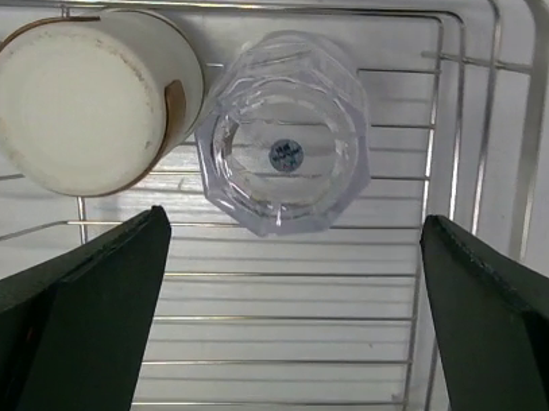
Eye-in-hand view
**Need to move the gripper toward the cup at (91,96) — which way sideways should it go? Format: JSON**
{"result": "left"}

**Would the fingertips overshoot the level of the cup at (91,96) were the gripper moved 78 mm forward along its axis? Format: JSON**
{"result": true}

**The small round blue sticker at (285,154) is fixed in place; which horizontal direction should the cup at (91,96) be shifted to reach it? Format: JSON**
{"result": "right"}

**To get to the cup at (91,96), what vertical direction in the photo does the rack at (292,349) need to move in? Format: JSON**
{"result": "up"}

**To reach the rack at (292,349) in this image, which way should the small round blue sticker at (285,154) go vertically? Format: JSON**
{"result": "down"}

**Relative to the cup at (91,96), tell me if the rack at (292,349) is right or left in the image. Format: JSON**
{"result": "right"}

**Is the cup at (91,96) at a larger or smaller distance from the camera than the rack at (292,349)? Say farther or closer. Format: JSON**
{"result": "closer"}

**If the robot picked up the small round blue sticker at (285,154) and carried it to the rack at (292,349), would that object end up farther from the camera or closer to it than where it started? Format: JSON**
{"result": "farther"}

